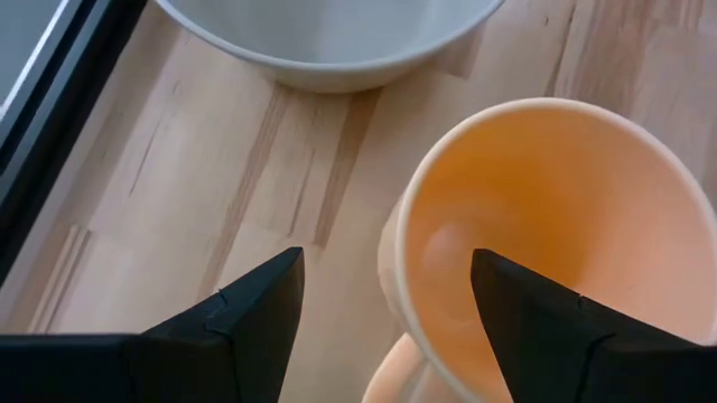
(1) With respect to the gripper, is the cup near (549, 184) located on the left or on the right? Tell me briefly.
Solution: From what I can see, right.
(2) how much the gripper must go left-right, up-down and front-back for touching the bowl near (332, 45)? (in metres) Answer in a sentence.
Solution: The bowl is 0.027 meters to the left, 0.070 meters up and 0.124 meters forward.
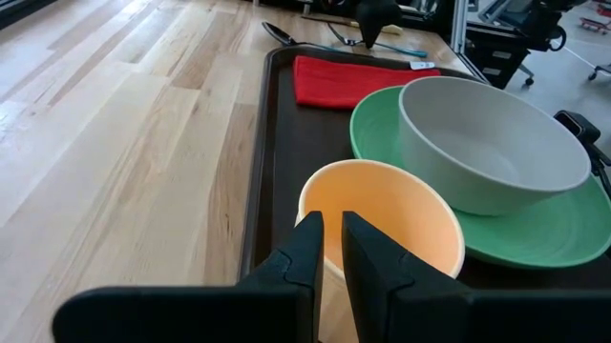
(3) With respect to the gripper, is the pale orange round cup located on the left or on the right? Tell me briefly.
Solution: From what I can see, right.
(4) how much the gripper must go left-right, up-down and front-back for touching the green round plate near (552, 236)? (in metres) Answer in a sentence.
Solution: The green round plate is 0.207 meters to the right, 0.090 meters down and 0.140 meters forward.
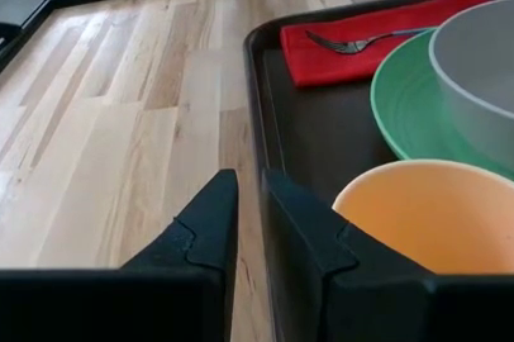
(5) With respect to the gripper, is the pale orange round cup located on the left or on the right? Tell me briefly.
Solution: From what I can see, right.
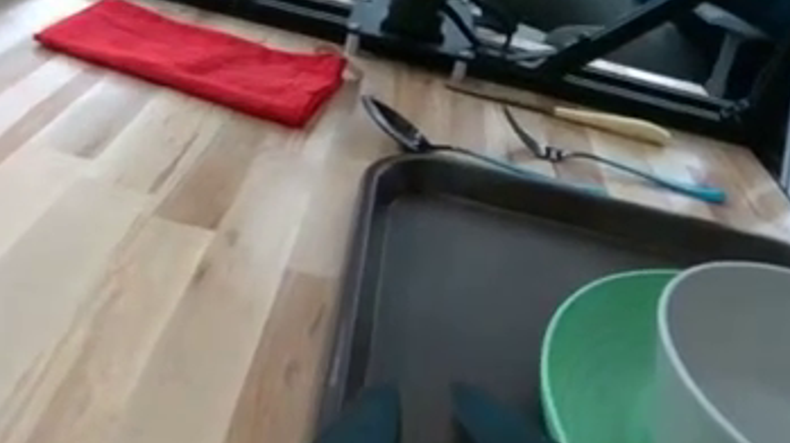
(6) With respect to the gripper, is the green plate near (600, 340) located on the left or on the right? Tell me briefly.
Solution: From what I can see, right.
